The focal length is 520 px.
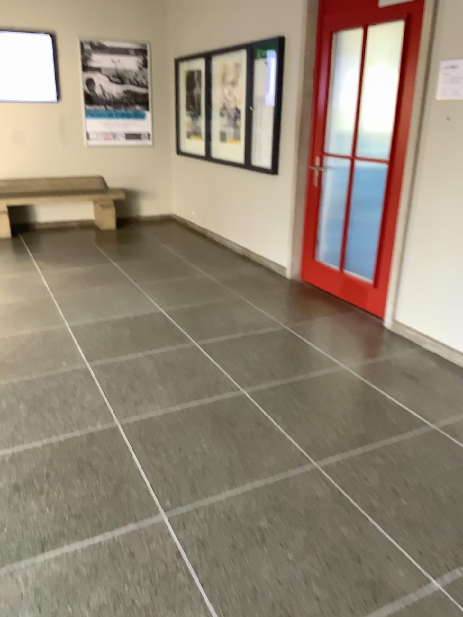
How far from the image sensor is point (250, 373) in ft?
9.93

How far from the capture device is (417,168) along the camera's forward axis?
10.6ft

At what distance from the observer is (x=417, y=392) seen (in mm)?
2832

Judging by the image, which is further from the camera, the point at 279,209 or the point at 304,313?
the point at 279,209

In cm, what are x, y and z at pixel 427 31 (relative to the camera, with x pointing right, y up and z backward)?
(116, 164, -309)

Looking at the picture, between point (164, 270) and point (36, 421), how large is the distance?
8.46ft

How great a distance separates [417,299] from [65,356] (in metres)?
2.28

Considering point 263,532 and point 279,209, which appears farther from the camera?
point 279,209

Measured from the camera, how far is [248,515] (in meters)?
1.95

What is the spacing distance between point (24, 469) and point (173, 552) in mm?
798

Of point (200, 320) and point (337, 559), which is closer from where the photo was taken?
point (337, 559)

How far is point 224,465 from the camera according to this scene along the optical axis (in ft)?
7.32

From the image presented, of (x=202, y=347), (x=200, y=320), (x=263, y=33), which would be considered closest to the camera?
(x=202, y=347)

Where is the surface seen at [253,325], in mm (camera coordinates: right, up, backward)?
(148, -133, -3703)

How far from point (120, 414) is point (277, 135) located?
119 inches

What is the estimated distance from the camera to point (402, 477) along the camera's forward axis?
217 centimetres

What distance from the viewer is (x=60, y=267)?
494 cm

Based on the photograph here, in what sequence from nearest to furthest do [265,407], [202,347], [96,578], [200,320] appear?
[96,578] < [265,407] < [202,347] < [200,320]

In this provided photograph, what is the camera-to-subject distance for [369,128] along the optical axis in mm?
3635

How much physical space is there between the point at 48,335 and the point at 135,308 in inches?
27.9

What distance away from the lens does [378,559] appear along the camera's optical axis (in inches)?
69.6

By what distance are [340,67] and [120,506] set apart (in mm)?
3376

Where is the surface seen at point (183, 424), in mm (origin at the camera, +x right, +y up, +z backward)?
(-239, -570, -2518)
